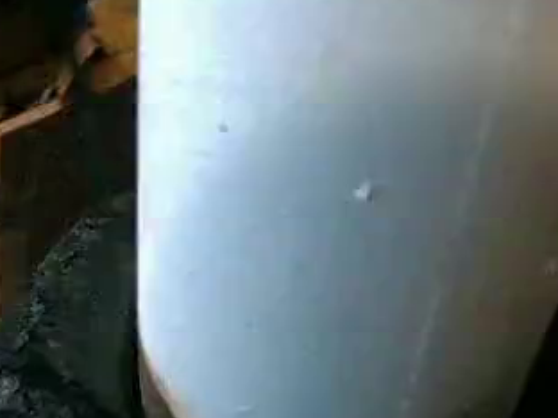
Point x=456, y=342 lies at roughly 6 centimetres from the camera.
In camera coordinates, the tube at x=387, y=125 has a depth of 5 centimetres.
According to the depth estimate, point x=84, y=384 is 7 centimetres from the camera.
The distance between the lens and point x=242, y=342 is 6 centimetres.
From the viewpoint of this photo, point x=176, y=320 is 7 centimetres away.
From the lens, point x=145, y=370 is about 7 centimetres away.
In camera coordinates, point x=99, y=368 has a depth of 7 centimetres.
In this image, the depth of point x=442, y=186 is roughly 5 centimetres.
